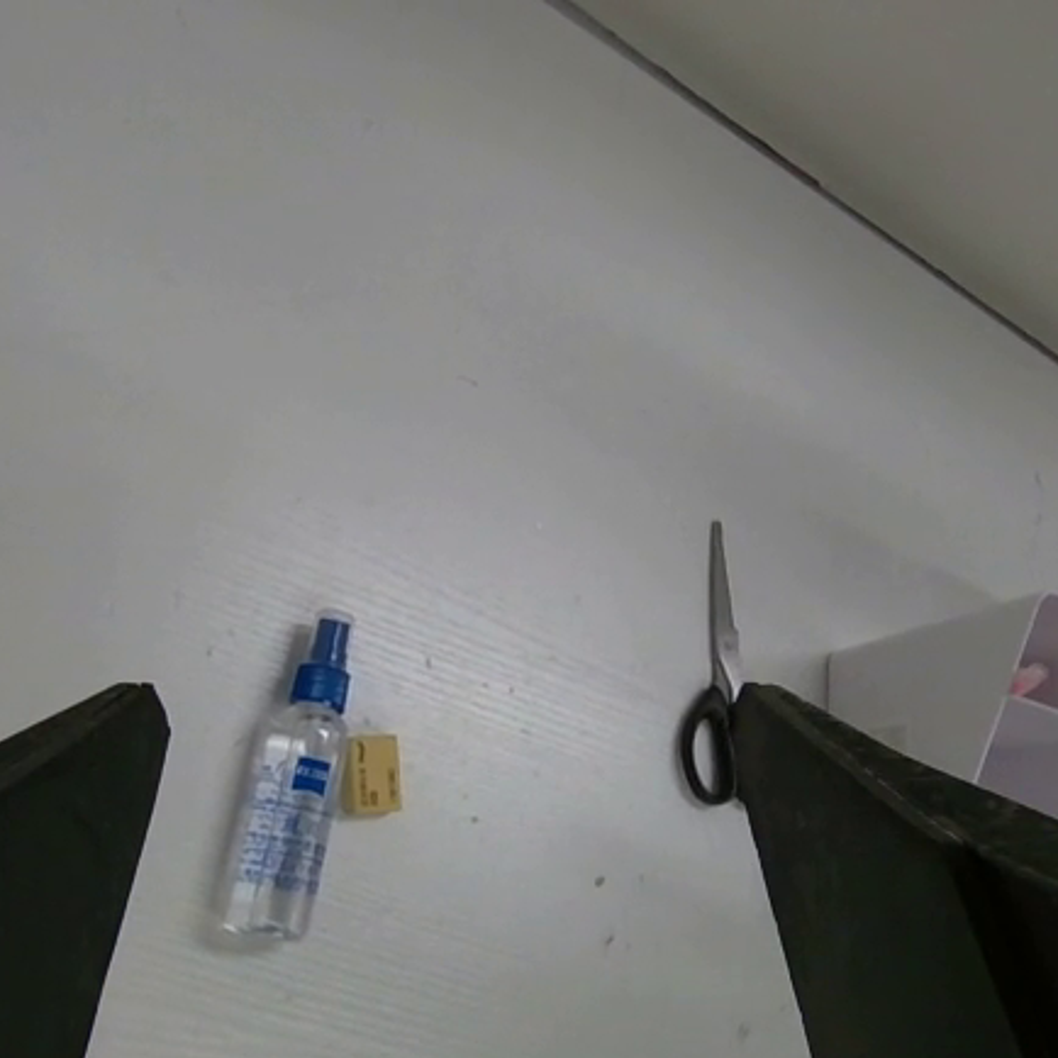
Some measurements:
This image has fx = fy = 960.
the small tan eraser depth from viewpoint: 39.5 cm
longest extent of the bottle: 12.8 cm
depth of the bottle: 36.5 cm
